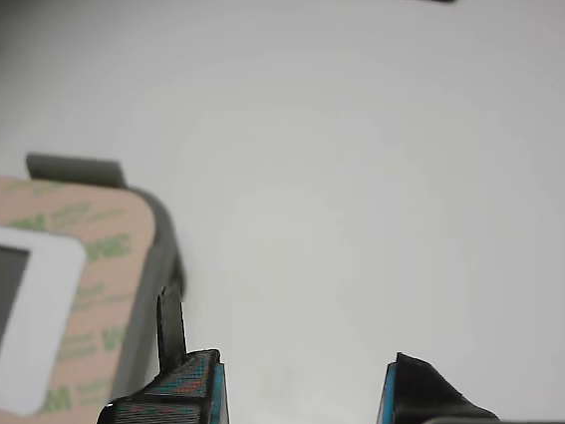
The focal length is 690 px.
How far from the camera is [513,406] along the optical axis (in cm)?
33.2

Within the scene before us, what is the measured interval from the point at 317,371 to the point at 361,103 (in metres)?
0.181

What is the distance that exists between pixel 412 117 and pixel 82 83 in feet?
0.732

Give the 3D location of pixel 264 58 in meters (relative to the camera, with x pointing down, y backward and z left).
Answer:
(-0.105, -0.459, 0.012)

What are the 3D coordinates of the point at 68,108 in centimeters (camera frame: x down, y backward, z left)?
(-7.1, -43.6, 14.3)

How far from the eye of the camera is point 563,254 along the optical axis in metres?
0.380

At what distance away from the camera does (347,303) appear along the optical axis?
365mm

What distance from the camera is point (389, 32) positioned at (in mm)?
474

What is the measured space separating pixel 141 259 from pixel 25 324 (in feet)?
0.218

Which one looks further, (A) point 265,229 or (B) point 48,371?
(A) point 265,229

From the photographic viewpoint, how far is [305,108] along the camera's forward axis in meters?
0.435

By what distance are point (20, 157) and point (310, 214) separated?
185 mm

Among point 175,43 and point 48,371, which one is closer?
point 48,371

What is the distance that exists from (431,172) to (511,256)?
0.237 ft

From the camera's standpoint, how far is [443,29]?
0.478 m

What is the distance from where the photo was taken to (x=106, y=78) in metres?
0.450

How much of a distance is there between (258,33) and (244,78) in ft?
0.150

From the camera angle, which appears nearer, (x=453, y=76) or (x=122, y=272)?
(x=122, y=272)

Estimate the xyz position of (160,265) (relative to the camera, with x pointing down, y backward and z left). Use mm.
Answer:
(25, -319, 57)

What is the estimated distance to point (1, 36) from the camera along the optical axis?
0.480 m

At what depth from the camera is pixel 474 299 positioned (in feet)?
1.199
